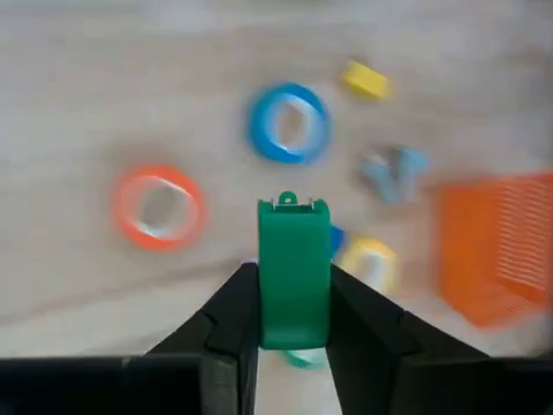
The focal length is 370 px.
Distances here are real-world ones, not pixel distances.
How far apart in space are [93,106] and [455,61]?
13.19 inches

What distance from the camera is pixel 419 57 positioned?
359 mm

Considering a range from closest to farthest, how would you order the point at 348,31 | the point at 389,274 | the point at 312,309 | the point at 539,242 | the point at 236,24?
1. the point at 312,309
2. the point at 236,24
3. the point at 348,31
4. the point at 389,274
5. the point at 539,242

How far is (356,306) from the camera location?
0.257 ft

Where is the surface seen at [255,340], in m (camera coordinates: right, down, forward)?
(-0.005, 0.028, 0.078)

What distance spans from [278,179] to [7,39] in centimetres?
21.8

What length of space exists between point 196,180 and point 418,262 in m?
0.256

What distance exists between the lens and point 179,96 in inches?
11.06

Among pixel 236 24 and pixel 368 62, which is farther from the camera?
pixel 368 62

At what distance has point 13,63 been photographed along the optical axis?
0.772 ft

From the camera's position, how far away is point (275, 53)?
0.305 m

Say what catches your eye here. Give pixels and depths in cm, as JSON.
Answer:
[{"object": "small green block", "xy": [293, 271], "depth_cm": 9.0}]

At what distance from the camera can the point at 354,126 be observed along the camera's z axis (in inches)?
13.62

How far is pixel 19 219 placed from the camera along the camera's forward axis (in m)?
0.252

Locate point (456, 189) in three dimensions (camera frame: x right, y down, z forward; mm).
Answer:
(174, -17, 372)

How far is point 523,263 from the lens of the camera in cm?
42.7

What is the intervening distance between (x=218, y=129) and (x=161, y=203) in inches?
2.91

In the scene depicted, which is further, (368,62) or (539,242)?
(539,242)
